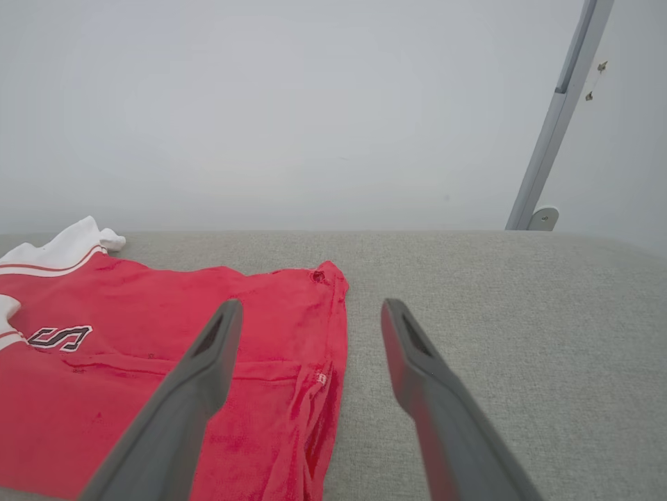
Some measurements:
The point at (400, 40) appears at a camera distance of 16.5 in.
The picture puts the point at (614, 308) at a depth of 12.7 in.
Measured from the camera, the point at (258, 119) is 18.8 in away.
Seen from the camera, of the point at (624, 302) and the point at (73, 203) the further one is the point at (73, 203).
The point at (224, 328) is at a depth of 3.5 in.
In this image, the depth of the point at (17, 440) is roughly 8.3 in.
